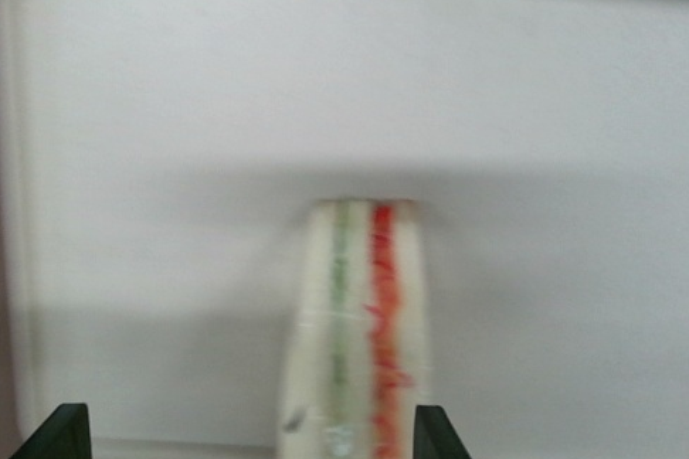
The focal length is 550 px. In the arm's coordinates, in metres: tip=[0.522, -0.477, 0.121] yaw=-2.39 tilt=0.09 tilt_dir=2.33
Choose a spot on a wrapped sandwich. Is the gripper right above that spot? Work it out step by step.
Wrapped sandwich: pixel (352, 373)
Spot straight below the gripper: (271, 283)
Error right in the picture ≈ 0.034 m
Error up in the picture ≈ -0.012 m
Picture right, in the arm's axes = (cos(yaw), sin(yaw)) = (cos(-2.39), sin(-2.39)) = (-0.731, -0.683)
Picture up, in the arm's axes = (-sin(yaw), cos(yaw)) = (0.683, -0.731)
Move = error right × picture right + error up × picture up = 0.034 × (-0.731, -0.683) + (-0.012) × (0.683, -0.731) = (-0.033, -0.014) m
Target = tip + move = (0.522, -0.477) + (-0.033, -0.014) = (0.489, -0.491) m
Distance to move = √((-0.033)² + (-0.014)²) = 0.036 m
Lined up (within 0.02 m)? 0.036 ≥ 0.02, so no
